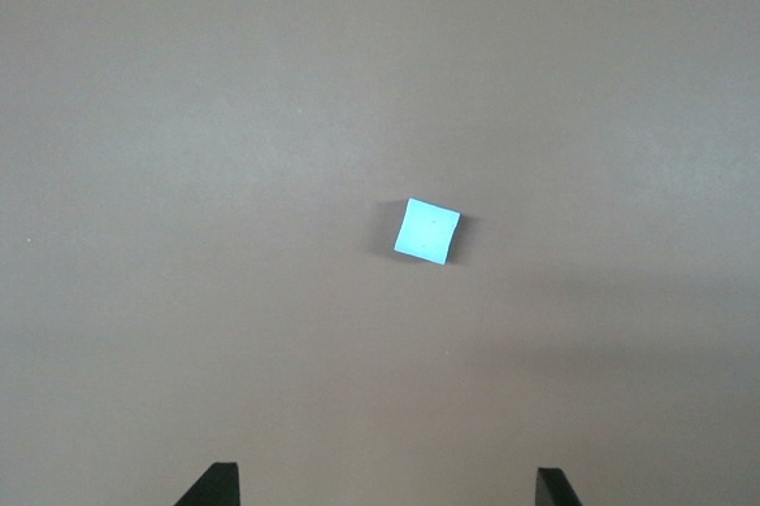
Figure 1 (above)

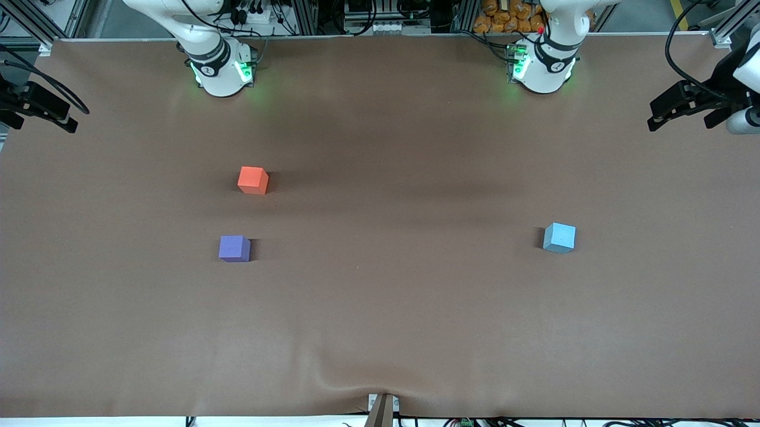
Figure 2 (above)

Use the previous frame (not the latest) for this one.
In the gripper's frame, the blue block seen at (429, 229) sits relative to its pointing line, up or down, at 0.112m up.
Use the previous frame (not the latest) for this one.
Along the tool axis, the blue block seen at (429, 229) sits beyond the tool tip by 0.409m.
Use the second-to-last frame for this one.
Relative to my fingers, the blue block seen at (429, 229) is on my right.
